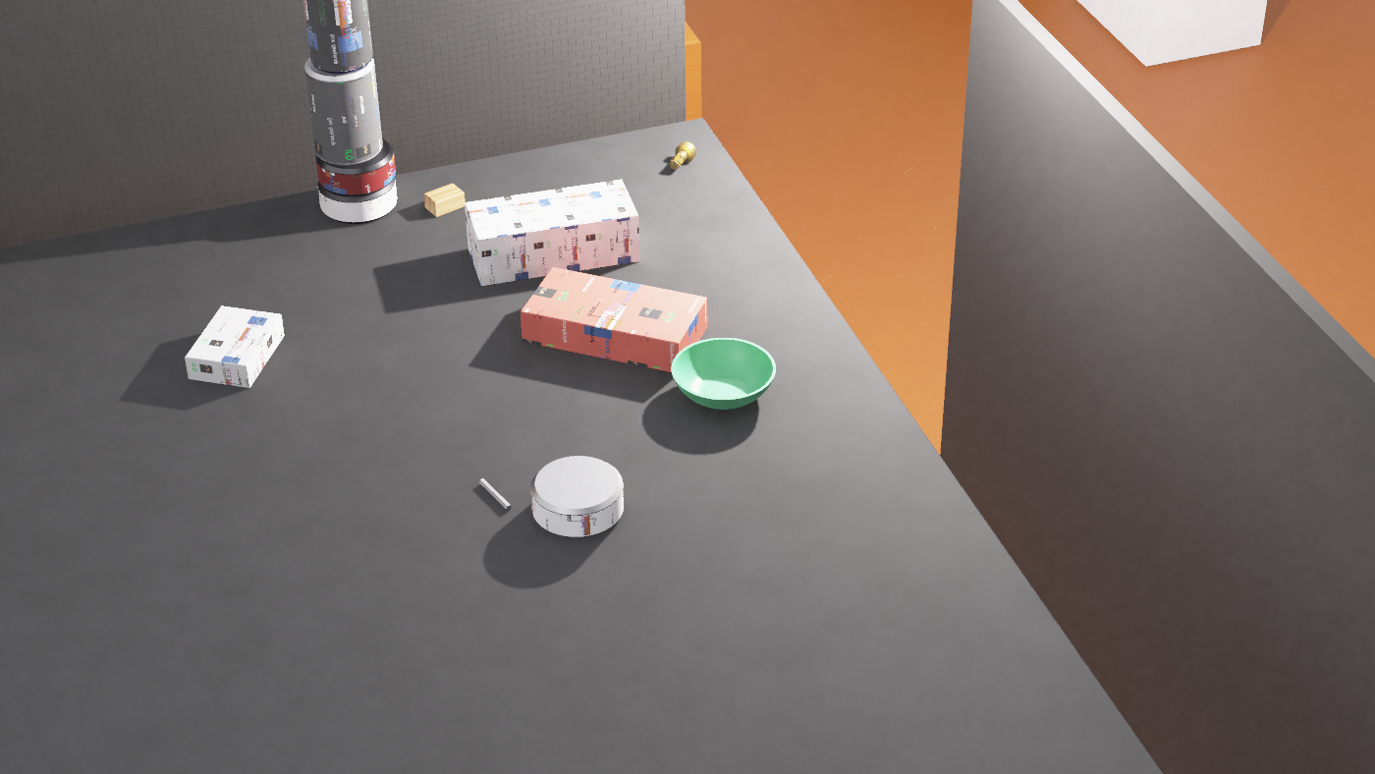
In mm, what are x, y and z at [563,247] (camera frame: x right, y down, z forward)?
(-131, -148, 2446)

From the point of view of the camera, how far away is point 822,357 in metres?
2.342

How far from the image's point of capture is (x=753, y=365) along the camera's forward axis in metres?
2.306

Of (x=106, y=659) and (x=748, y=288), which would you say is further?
(x=748, y=288)

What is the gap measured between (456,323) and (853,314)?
1.178 meters

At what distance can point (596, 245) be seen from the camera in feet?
8.056

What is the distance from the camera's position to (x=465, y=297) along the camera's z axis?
243.3cm

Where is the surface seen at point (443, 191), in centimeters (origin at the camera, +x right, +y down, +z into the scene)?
(-27.0, -21.7, 256.3)

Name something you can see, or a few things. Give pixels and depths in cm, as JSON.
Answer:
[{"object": "bowl", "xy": [723, 372], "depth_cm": 231.4}, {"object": "box", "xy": [552, 232], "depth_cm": 243.1}]

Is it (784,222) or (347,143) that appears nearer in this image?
(347,143)

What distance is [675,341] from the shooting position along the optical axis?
7.547 feet

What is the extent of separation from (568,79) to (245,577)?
0.888 m

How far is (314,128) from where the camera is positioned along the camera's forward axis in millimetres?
2498

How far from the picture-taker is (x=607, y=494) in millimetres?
2116

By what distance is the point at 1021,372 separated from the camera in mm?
2862

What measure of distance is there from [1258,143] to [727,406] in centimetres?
189.0

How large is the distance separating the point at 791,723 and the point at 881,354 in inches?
59.25

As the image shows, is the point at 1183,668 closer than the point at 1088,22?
Yes
